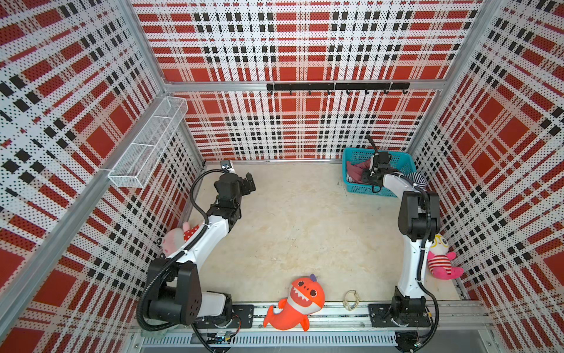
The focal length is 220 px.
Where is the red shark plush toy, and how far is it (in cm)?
(308, 290), 72.2 cm
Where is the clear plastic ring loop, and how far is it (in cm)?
(352, 291), 79.7 cm
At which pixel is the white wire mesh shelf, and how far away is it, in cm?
(134, 169), 69.8 cm
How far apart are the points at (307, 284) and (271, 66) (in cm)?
84.2
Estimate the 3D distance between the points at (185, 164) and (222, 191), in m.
0.60
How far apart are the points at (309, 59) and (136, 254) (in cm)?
97.0
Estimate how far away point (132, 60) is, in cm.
76.4
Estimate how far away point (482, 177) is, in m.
0.76
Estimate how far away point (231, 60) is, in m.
0.85
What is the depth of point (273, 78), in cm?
91.0
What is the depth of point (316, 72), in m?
0.90
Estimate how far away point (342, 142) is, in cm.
120.7
